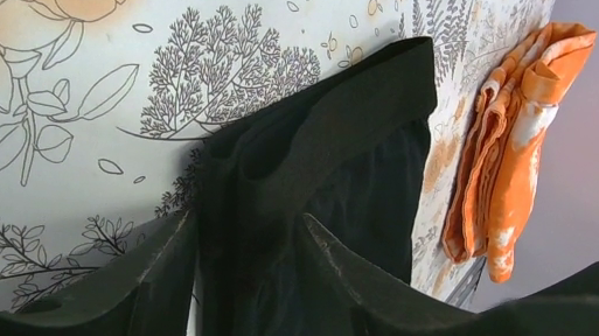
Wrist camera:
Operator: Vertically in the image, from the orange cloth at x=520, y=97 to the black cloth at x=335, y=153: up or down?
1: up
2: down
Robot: 2
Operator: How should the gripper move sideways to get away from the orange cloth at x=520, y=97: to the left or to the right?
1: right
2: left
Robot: 2
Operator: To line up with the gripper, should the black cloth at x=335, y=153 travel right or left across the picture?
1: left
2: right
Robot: 1
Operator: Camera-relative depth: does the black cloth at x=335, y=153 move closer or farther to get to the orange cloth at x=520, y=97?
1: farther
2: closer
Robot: 1
